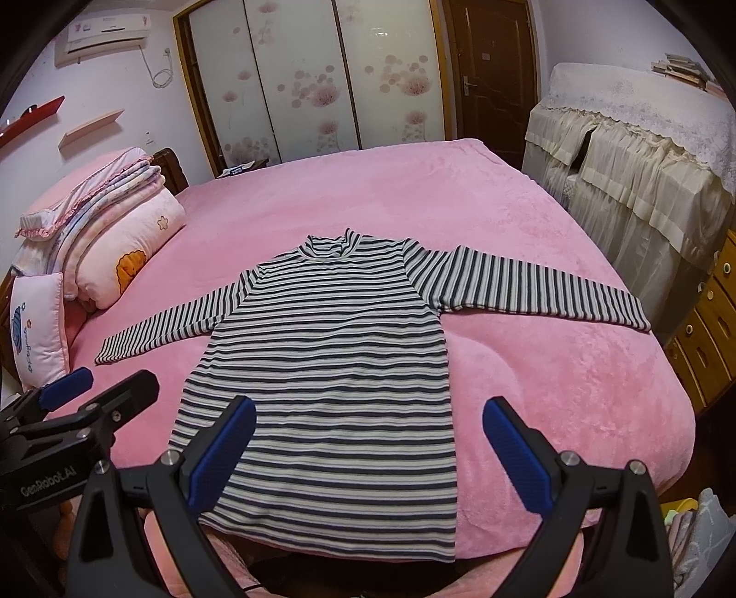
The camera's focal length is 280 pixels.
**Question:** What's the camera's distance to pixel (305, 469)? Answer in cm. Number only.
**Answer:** 30.1

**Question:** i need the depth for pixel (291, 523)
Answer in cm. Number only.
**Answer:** 26.3

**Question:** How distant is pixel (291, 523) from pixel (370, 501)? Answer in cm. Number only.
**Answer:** 10.3

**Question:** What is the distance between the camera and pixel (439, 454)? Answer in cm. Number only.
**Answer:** 29.8

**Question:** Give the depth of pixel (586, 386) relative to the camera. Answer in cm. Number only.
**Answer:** 30.9

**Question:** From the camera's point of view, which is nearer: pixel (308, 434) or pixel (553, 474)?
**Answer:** pixel (553, 474)

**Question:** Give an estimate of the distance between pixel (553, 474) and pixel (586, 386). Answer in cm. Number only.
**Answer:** 35.5

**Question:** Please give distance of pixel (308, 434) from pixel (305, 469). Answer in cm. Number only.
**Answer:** 4.8

